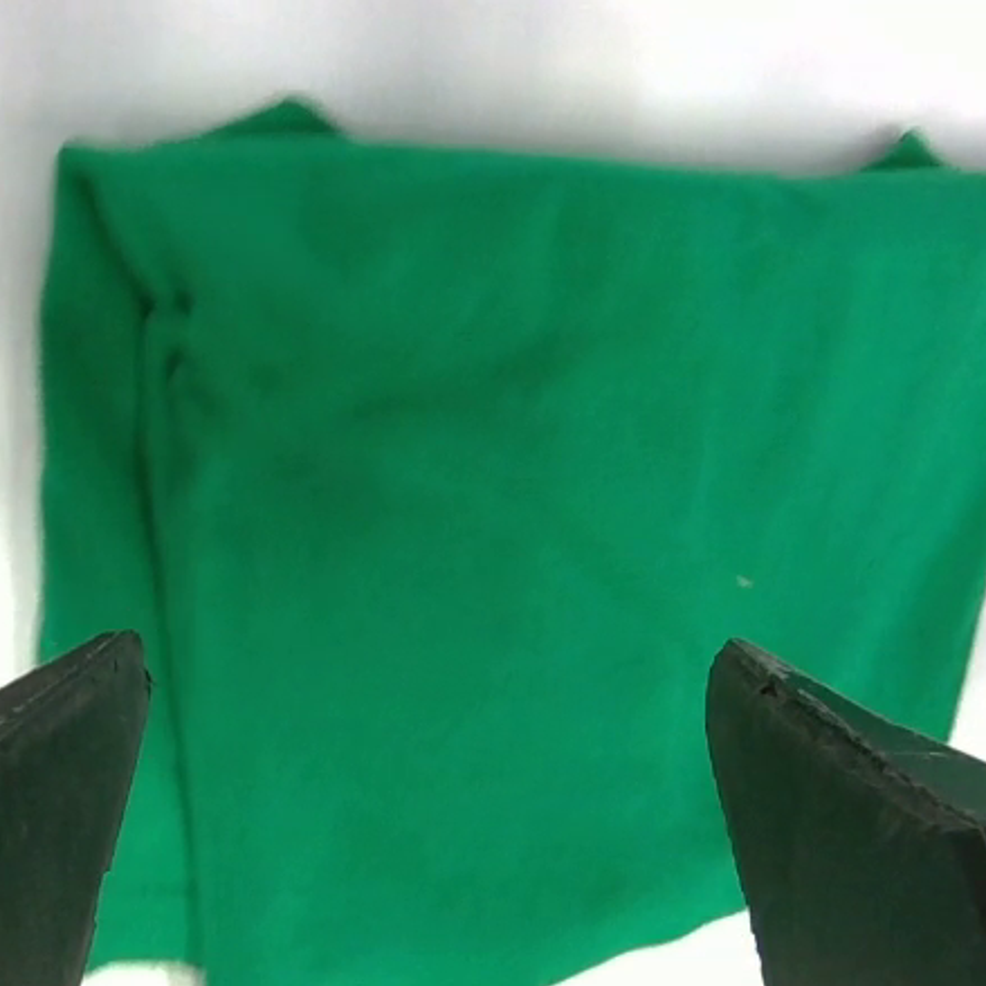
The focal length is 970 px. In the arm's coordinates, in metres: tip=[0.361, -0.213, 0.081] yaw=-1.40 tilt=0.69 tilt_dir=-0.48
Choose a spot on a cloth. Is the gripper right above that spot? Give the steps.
Cloth: at (522, 421)
Where the gripper would land: (290, 550)
Error right in the picture ≈ 0.051 m
Error up in the picture ≈ 0.023 m
Picture right, in the arm's axes = (cos(yaw), sin(yaw)) = (cos(-1.40), sin(-1.40)) = (0.170, -0.985)
Picture up, in the arm's axes = (-sin(yaw), cos(yaw)) = (0.985, 0.170)
Move = error right · picture right + error up · picture up = 0.051 · (0.170, -0.985) + 0.023 · (0.985, 0.170) = (0.031, -0.046) m
Goal = tip + move = (0.361, -0.213) + (0.031, -0.046) = (0.392, -0.259) m
Length of the move = √(0.031² + (-0.046)²) = 0.055 m
Lined up (within 0.02 m)? 0.055 ≥ 0.02, so no
